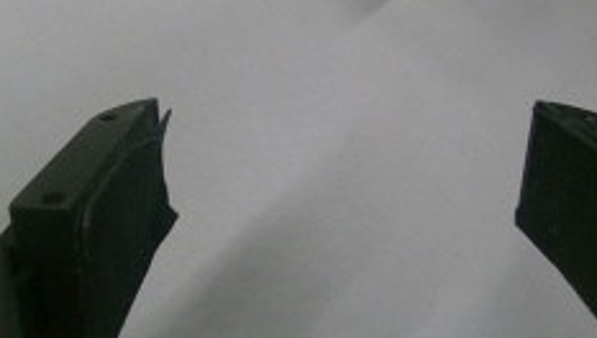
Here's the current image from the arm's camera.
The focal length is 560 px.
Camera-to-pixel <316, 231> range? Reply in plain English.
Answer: Around 15.0 cm.
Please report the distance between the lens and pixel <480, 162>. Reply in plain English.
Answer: It's about 16.6 cm away.
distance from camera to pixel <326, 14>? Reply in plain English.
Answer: Around 18.8 cm.
